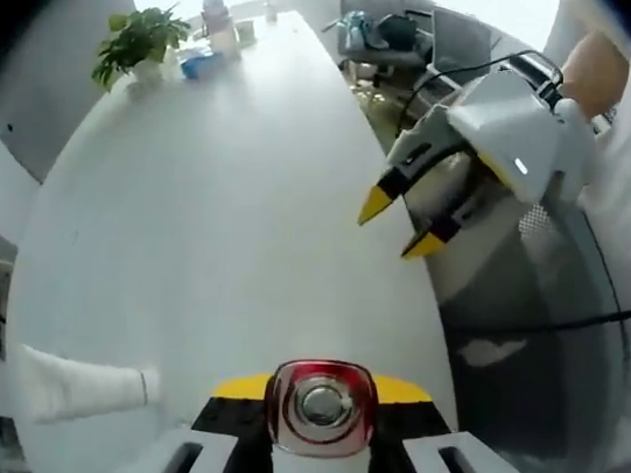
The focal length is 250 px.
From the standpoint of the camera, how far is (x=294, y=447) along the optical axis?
0.07m

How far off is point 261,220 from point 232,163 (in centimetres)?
12.4

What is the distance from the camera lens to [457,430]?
0.17m

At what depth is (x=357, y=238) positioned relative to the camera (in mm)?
283

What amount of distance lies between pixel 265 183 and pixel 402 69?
1566 mm

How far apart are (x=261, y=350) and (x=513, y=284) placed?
0.895 feet

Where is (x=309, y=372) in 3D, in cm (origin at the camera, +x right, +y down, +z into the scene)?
(-0.3, 5.3, 8.6)

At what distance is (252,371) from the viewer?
0.722ft

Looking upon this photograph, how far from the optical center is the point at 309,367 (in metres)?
0.09

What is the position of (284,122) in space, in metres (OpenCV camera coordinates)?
(-0.055, -0.198, 0.394)

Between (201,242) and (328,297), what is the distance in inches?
6.92

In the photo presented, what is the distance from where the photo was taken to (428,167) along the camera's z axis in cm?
17.5

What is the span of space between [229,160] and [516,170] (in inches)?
14.46

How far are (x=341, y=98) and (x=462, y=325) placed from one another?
1.422 feet

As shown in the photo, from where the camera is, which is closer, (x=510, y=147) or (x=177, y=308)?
(x=510, y=147)

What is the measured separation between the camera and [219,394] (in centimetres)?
7.5

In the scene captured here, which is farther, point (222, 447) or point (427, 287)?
point (427, 287)

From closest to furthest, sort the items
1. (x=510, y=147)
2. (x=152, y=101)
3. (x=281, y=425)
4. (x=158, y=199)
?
(x=281, y=425) < (x=510, y=147) < (x=158, y=199) < (x=152, y=101)

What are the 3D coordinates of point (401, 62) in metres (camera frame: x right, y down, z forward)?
(0.480, -1.033, 1.107)

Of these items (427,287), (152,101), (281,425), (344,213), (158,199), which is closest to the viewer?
(281,425)

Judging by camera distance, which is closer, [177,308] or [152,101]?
[177,308]

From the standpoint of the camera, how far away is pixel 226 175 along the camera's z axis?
34.5cm

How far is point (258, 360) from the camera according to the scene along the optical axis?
22.5 centimetres
